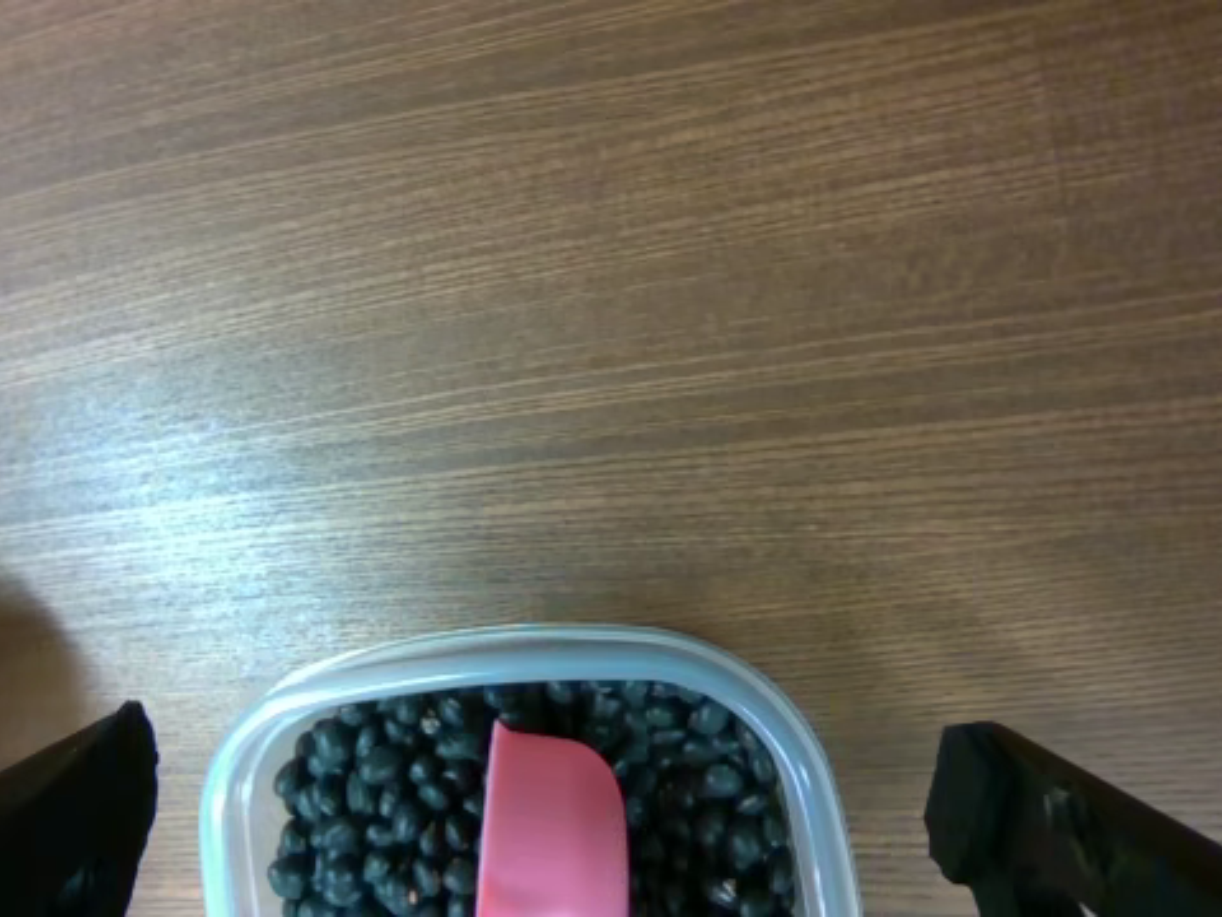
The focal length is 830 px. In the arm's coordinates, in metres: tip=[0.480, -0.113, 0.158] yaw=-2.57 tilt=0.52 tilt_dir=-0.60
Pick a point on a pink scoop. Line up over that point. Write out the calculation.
Pink scoop: at (556, 824)
Where the gripper would land: (650, 628)
Offset right in the picture ≈ -0.022 m
Offset up in the picture ≈ -0.047 m
Picture right, in the arm's axes = (cos(yaw), sin(yaw)) = (cos(-2.57), sin(-2.57)) = (-0.841, -0.541)
Picture up, in the arm's axes = (-sin(yaw), cos(yaw)) = (0.541, -0.841)
Move = offset right × picture right + offset up × picture up = -0.022 × (-0.841, -0.541) + (-0.047) × (0.541, -0.841) = (-0.007, 0.051) m
Goal = tip + move = (0.480, -0.113) + (-0.007, 0.051) = (0.473, -0.062) m
Distance to move = √((-0.007)² + 0.051²) = 0.051 m
Lined up already (within 0.02 m)? 0.051 ≥ 0.02, so no
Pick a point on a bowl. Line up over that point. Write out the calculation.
Bowl: at (533, 650)
Where the gripper would land: (650, 628)
Offset right in the picture ≈ -0.028 m
Offset up in the picture ≈ -0.007 m
Picture right, in the arm's axes = (cos(yaw), sin(yaw)) = (cos(-2.57), sin(-2.57)) = (-0.841, -0.541)
Picture up, in the arm's axes = (-sin(yaw), cos(yaw)) = (0.541, -0.841)
Move = offset right × picture right + offset up × picture up = -0.028 × (-0.841, -0.541) + (-0.007) × (0.541, -0.841) = (0.020, 0.021) m
Goal = tip + move = (0.480, -0.113) + (0.020, 0.021) = (0.500, -0.092) m
Distance to move = √(0.020² + 0.021²) = 0.029 m
Lined up already (within 0.02 m)? 0.029 ≥ 0.02, so no
